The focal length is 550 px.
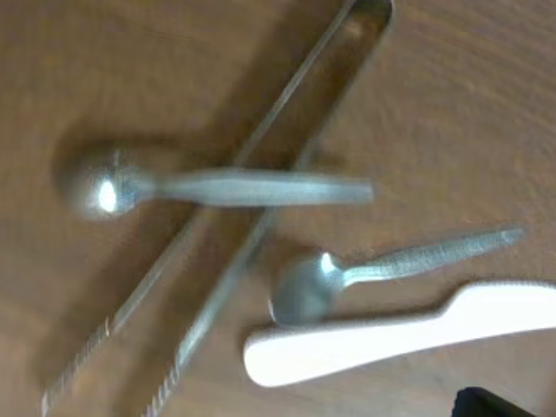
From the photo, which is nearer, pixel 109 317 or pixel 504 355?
pixel 109 317

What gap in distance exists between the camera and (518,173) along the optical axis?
27.8 cm

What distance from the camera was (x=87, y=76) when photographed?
0.745 feet

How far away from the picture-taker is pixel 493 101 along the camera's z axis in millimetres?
274

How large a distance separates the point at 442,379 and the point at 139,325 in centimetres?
14.7

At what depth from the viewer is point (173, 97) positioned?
23.7 centimetres

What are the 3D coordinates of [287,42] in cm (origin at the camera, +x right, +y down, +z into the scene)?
(0.3, -7.4, 24.9)

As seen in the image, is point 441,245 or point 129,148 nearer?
point 129,148

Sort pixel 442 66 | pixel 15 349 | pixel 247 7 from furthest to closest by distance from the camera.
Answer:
1. pixel 442 66
2. pixel 247 7
3. pixel 15 349

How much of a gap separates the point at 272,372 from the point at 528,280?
0.436ft

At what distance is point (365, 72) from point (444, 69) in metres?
0.038

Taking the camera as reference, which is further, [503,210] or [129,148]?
[503,210]

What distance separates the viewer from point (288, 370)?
0.248m

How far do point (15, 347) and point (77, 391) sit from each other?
0.034m

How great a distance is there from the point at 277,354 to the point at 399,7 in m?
0.167

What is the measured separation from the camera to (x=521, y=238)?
28.0cm

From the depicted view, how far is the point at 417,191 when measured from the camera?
0.266 metres

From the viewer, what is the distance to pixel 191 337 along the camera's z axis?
24.1 centimetres

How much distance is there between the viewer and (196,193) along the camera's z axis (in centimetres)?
22.7

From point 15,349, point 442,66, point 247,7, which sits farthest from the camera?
point 442,66

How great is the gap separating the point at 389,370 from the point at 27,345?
0.167 meters

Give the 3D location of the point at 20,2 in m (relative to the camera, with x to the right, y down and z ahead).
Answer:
(-0.109, -0.088, 0.220)

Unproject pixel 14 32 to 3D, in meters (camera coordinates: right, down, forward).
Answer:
(-0.112, -0.075, 0.219)
